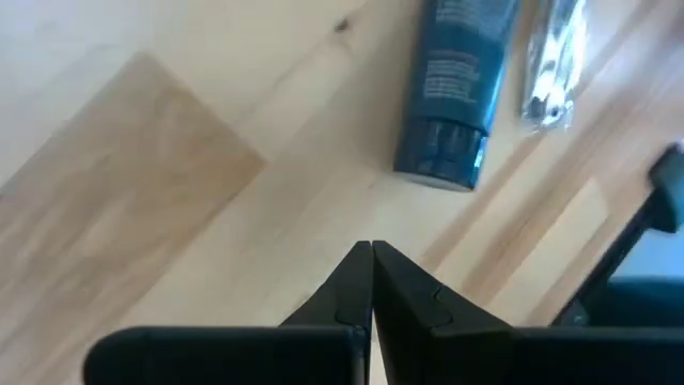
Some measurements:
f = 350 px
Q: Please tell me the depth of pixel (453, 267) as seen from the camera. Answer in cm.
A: 15.7 centimeters
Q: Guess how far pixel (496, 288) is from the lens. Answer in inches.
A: 6.8 inches
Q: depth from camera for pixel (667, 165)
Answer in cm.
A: 19.9 centimeters
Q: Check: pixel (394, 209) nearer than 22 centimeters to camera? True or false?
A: true
